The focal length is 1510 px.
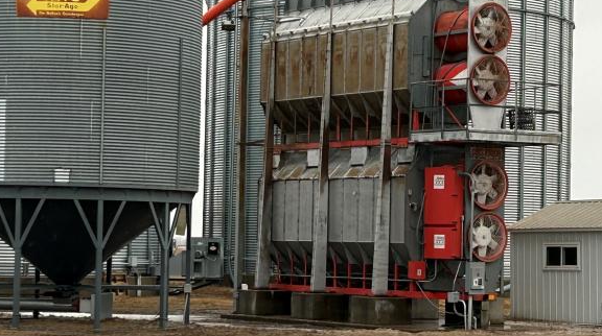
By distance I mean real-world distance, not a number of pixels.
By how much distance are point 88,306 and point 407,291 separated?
956 cm

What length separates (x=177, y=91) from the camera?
44.5 m

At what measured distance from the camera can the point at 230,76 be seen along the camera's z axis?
68.2 metres

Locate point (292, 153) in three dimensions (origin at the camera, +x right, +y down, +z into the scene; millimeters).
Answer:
(-304, -483, 51622)

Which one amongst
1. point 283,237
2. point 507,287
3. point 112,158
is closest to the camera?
point 112,158

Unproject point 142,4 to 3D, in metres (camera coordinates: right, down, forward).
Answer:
(-4.57, -4.72, 43.42)

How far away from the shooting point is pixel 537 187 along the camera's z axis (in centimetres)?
6793

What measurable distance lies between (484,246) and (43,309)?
43.0 ft

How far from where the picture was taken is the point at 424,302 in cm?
4535

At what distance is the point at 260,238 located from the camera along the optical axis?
2008 inches

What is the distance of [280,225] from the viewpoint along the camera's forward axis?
5107cm

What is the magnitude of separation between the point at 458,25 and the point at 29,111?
41.7 ft

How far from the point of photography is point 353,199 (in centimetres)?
4723

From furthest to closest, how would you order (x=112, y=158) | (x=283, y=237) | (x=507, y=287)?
1. (x=507, y=287)
2. (x=283, y=237)
3. (x=112, y=158)

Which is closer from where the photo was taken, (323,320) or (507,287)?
(323,320)

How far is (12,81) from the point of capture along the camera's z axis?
4255 centimetres

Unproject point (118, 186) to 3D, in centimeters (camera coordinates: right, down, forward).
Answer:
(-517, 52, 4270)

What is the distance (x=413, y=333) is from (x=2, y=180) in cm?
1233

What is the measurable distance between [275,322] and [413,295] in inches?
219

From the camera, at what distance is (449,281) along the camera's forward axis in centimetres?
4469

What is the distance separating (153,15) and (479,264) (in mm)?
11960

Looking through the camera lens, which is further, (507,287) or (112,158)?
(507,287)
